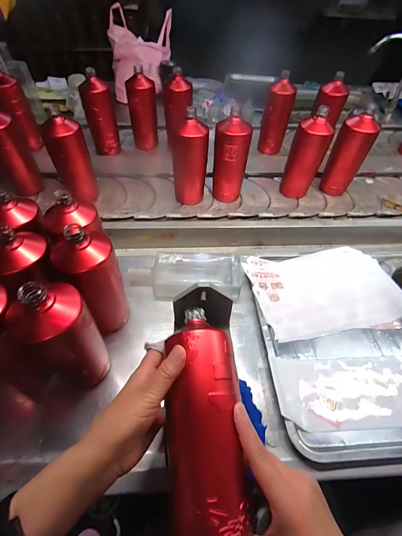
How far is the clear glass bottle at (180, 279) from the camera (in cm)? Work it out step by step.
Edge pixels: (131, 285), (241, 286)
Physical size: about 22.6 cm
Size in pixels = sqrt((241 - 131)^2 + (286 - 285)^2) = 110 px
Focal length: about 270 px
Distance from the camera = focal length * physical size / size in pixels = 270 * 22.6 / 110 = 55.5 cm
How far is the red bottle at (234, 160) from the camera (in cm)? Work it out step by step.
Edge pixels: (237, 105), (224, 203)
Physical size: about 23.7 cm
Size in pixels = sqrt((237 - 224)^2 + (203 - 105)^2) = 99 px
Distance from the camera = focal length * physical size / size in pixels = 270 * 23.7 / 99 = 64.6 cm
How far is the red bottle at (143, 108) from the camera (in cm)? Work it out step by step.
Edge pixels: (137, 67), (147, 151)
Physical size: about 25.3 cm
Size in pixels = sqrt((147 - 137)^2 + (151 - 67)^2) = 85 px
Distance from the camera = focal length * physical size / size in pixels = 270 * 25.3 / 85 = 80.4 cm
